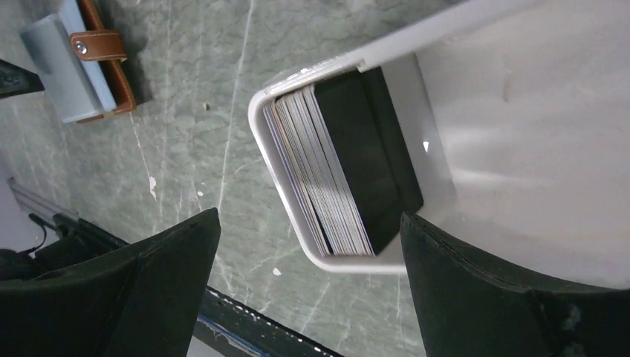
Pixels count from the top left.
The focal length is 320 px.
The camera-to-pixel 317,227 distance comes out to 0.172 m.
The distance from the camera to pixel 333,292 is 0.272 m.
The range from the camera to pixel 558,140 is 0.147 m.
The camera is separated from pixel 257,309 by 0.350 m.
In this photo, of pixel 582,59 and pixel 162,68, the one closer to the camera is pixel 582,59.
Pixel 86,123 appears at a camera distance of 0.383 m.
